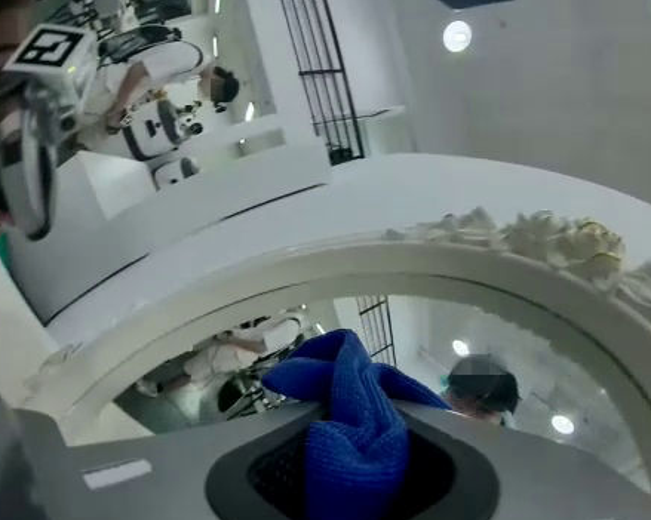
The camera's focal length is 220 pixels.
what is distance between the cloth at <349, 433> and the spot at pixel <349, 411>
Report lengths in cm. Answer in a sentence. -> That's roughly 0.9 cm.
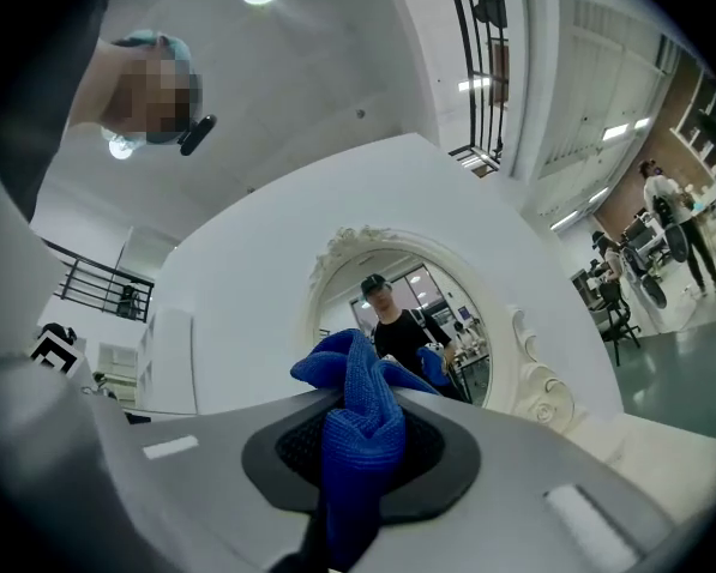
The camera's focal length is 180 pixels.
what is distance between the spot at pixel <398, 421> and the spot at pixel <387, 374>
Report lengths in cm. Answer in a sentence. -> That's roughly 3.3 cm.
